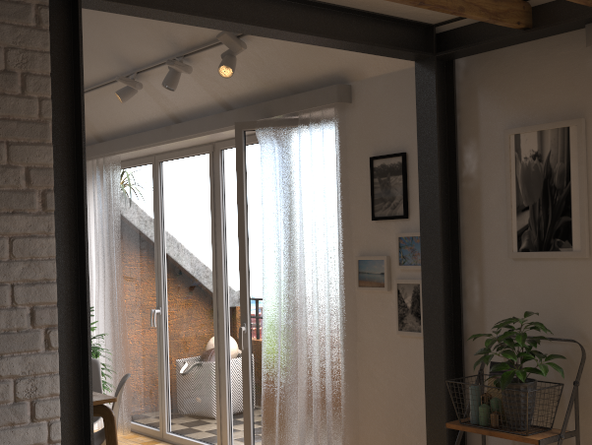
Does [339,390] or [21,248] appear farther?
[339,390]

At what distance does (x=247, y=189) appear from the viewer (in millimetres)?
5227

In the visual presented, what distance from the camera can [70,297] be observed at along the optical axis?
9.71 feet

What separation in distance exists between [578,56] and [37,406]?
2.46 m

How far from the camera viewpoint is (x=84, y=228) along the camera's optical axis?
116 inches

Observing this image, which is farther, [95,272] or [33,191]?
[95,272]

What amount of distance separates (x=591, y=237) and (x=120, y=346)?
442cm

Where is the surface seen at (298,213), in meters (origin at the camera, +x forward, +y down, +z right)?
(5.06, -0.05, 0.02)

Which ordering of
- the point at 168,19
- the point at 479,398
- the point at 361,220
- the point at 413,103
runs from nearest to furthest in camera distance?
1. the point at 168,19
2. the point at 479,398
3. the point at 413,103
4. the point at 361,220

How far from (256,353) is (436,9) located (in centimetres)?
260

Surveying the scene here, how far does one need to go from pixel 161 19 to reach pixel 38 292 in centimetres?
114

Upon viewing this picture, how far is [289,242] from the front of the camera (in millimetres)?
5038

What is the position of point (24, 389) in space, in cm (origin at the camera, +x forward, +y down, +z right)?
(270, 50, -82)

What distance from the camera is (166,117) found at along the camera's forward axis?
6.22 m

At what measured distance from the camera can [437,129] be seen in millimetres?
3968

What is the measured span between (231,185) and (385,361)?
6.94 ft

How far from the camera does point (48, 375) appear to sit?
9.01 feet

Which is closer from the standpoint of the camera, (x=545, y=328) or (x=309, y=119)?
(x=545, y=328)

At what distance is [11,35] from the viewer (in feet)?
8.92

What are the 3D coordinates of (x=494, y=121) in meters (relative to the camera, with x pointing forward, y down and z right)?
(3.91, -0.46, 0.90)

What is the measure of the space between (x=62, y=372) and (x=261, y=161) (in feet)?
8.05

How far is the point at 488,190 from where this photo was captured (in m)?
3.94

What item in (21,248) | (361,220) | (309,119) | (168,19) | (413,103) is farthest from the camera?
(309,119)
